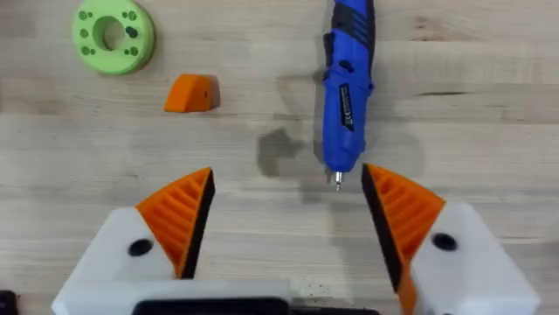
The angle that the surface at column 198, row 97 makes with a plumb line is 3 degrees.
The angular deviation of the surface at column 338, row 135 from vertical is 78 degrees.
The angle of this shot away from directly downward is 11 degrees.
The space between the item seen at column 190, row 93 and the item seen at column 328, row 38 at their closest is 0.128 meters.
